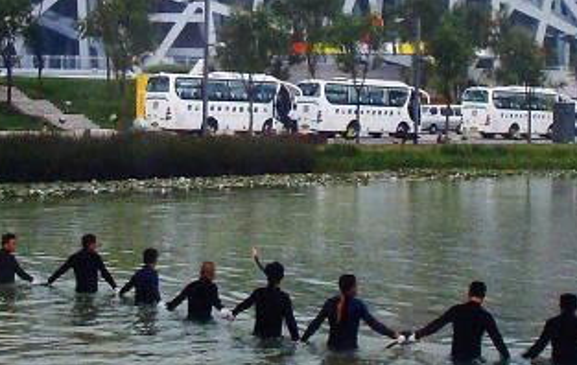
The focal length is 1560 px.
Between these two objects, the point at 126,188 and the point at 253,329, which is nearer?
the point at 253,329

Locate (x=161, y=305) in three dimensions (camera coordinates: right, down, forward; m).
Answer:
(-1.39, 1.34, 17.24)

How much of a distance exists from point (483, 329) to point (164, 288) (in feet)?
20.0

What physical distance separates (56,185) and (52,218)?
26.4 ft

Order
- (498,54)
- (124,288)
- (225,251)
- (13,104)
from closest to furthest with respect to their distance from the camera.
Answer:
(124,288) < (225,251) < (13,104) < (498,54)

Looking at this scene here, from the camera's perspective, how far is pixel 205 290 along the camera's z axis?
1595 centimetres

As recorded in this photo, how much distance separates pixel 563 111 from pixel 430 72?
222 inches

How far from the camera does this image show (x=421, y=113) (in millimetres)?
62253

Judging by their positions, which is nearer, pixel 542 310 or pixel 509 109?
pixel 542 310

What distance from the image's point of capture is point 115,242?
2494 centimetres

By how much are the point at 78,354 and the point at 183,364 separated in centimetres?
105

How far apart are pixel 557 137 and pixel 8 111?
862 inches

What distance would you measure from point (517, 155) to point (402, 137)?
34.0 ft

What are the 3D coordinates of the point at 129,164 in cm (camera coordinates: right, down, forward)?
(-401, -45, 3964)

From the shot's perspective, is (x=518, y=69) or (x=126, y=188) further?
(x=518, y=69)

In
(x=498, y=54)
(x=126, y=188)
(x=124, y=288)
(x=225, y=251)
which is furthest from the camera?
(x=498, y=54)

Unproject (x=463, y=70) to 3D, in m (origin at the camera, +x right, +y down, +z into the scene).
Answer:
(7.11, -4.52, 63.27)

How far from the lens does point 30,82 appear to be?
6633cm

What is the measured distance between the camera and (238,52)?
210ft

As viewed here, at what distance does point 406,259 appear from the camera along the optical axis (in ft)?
76.1

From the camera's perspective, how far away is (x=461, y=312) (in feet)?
45.8

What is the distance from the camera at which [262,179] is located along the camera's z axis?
41.6 meters

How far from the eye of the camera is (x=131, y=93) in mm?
64108
